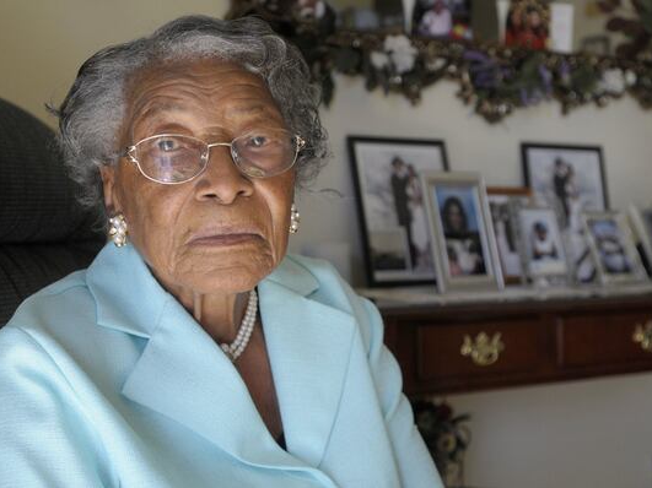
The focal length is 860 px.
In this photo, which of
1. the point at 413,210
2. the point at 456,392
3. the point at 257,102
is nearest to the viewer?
the point at 257,102

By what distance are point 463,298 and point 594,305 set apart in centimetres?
33

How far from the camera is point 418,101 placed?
2.36 meters

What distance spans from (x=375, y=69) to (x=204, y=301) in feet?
3.94

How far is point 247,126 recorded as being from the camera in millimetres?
1157

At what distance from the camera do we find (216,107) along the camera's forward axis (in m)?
1.13

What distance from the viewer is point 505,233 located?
233 cm

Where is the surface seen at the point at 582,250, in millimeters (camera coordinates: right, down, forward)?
(733, 19, 2454)

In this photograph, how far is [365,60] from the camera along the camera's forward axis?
2.23m

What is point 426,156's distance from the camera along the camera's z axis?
2.35 m

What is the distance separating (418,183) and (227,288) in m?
1.25

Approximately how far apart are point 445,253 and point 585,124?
2.76 feet

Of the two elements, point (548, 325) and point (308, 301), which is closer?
point (308, 301)

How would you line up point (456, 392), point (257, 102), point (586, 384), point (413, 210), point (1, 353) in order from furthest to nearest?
1. point (586, 384)
2. point (413, 210)
3. point (456, 392)
4. point (257, 102)
5. point (1, 353)

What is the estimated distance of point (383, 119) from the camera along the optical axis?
7.61 ft

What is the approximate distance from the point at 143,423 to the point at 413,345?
2.94ft

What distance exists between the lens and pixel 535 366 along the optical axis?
2002 millimetres

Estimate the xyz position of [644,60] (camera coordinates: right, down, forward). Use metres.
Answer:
(1.00, -0.58, 2.71)

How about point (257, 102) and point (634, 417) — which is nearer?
point (257, 102)

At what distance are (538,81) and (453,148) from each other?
32 cm

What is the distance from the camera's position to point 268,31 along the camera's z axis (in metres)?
1.22

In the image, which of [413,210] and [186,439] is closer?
[186,439]

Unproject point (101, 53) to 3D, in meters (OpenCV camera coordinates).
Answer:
(-0.31, -0.26, 1.18)
